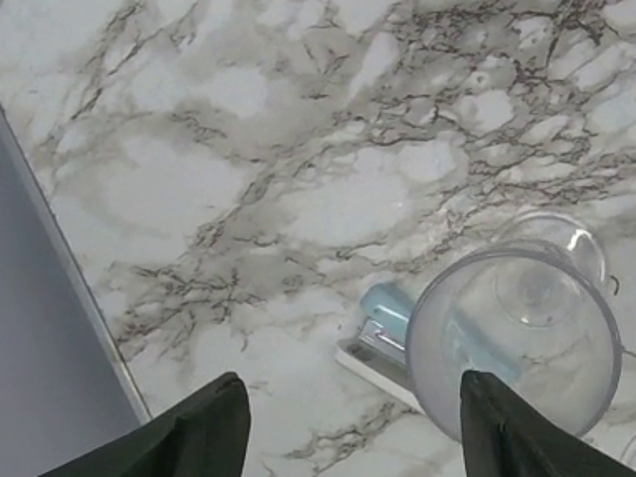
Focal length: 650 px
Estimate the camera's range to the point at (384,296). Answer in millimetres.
Maybe 365 millimetres.
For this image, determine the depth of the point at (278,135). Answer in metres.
0.405 metres or so.
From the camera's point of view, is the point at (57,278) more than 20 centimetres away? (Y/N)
Y
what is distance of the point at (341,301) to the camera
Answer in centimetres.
I'd estimate 39.6 centimetres.
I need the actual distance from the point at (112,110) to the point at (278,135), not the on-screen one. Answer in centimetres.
12.0 centimetres
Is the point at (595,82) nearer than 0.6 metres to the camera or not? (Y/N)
Y
